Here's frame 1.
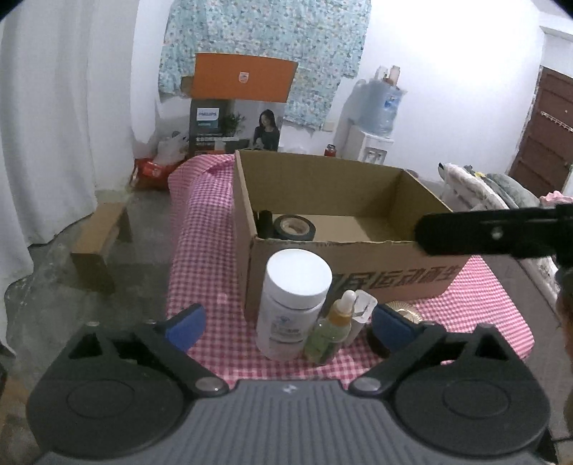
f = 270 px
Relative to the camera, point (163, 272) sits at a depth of 91 centimeters.
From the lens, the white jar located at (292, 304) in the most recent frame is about 19 centimeters away.
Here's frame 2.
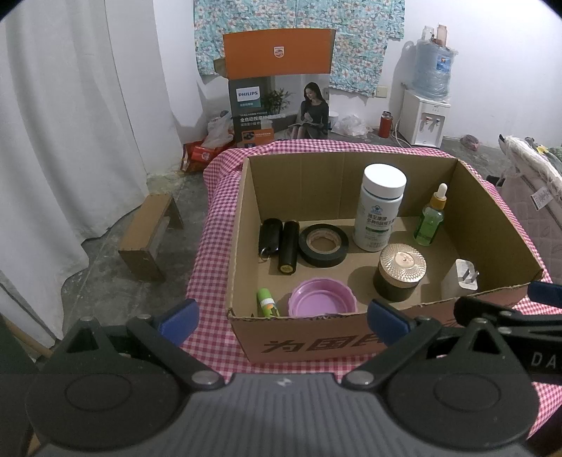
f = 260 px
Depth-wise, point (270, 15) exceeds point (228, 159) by 68 centimeters.
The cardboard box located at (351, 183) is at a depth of 34 centimeters.
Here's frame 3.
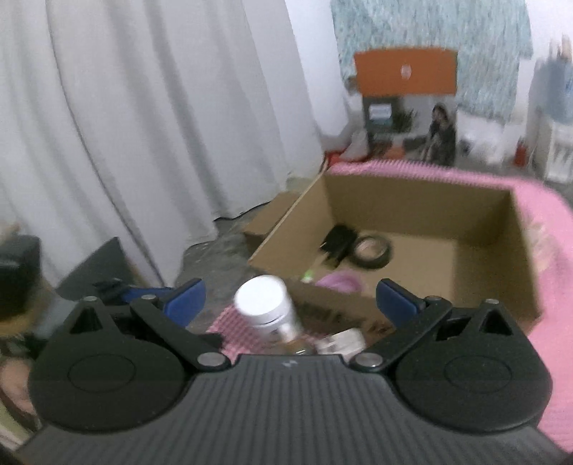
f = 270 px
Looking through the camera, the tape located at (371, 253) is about 40 centimeters away.
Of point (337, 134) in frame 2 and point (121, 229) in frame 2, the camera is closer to point (121, 229) in frame 2.
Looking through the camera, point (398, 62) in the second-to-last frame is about 136 centimeters away.
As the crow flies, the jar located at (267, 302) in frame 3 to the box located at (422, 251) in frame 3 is 26 centimeters.
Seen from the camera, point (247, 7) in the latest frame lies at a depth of 114 centimeters.
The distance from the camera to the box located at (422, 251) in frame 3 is 37 centimeters.
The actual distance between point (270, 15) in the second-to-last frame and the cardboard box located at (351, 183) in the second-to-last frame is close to 158 centimeters.
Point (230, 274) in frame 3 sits 114 centimeters from the camera.
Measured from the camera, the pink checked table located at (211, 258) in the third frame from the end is 35 centimeters away.
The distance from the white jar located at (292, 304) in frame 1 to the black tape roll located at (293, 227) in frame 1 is 24 centimeters.
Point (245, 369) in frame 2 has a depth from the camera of 25 centimeters.
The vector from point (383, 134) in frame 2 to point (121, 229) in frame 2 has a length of 170 centimeters.
